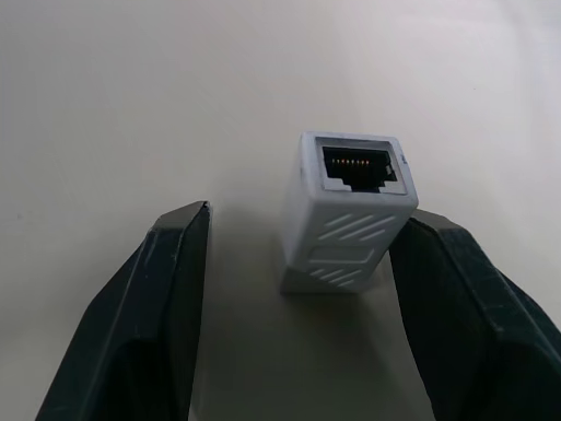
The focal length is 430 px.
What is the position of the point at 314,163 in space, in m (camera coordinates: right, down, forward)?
(0.006, -0.009, 0.083)

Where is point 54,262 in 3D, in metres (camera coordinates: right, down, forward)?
(-0.051, 0.012, 0.095)

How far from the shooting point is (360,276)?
99 millimetres

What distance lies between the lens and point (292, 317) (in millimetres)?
100

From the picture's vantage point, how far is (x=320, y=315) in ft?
0.332

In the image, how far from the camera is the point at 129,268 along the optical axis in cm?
6.9

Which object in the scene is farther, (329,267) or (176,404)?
(329,267)

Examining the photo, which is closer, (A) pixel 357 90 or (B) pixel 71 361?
(B) pixel 71 361

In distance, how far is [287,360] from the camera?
0.093 meters

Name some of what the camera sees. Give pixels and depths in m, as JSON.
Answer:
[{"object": "white coupler", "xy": [348, 213], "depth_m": 0.083}]

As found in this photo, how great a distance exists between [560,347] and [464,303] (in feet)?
0.044

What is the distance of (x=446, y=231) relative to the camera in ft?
0.265

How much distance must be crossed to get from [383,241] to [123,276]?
5.1 centimetres

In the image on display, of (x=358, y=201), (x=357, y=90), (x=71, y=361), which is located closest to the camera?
(x=71, y=361)

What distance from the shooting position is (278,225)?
0.111 m

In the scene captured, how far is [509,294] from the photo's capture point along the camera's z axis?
0.217ft
